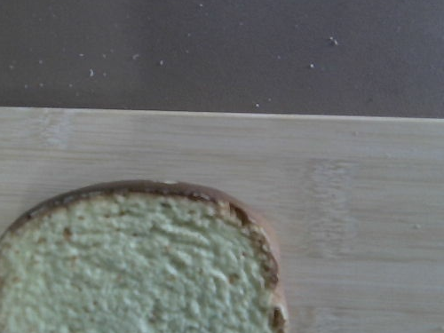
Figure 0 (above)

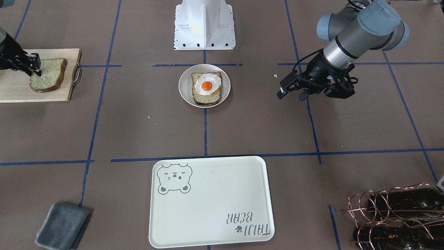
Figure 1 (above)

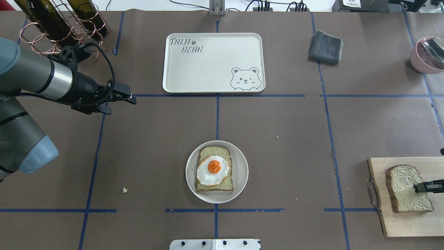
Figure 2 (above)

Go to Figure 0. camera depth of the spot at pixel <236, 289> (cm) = 13.6
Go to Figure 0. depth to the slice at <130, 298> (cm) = 13.8
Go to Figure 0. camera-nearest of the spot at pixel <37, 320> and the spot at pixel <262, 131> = spot at pixel <37, 320>
